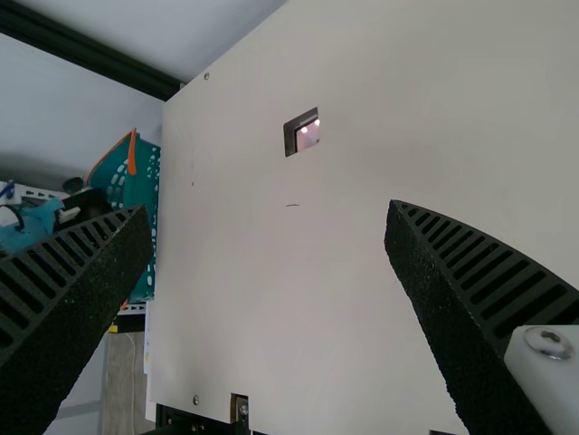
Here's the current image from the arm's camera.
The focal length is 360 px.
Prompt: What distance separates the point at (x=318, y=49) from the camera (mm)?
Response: 475 mm

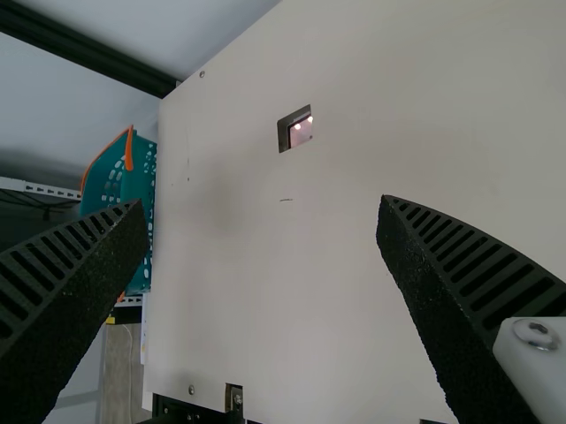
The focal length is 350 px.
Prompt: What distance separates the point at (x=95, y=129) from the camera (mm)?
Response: 1003 mm

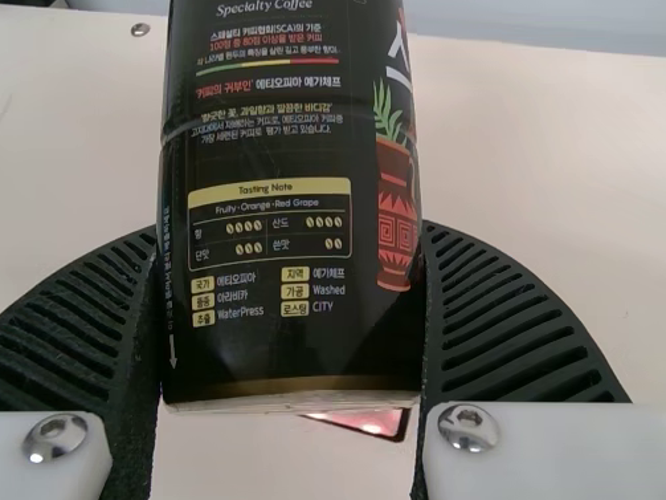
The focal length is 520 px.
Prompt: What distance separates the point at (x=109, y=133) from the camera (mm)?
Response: 322 mm

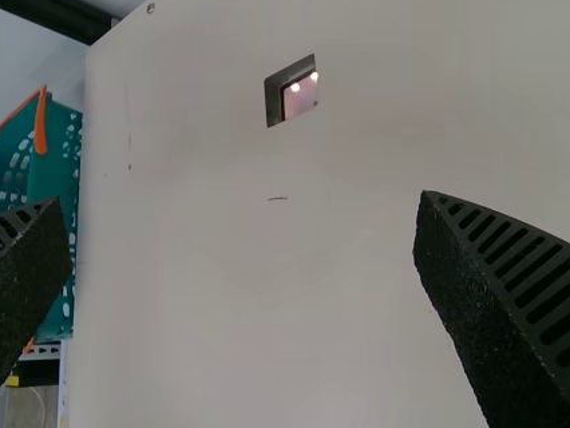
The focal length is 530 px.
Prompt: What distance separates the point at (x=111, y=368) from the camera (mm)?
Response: 614 mm

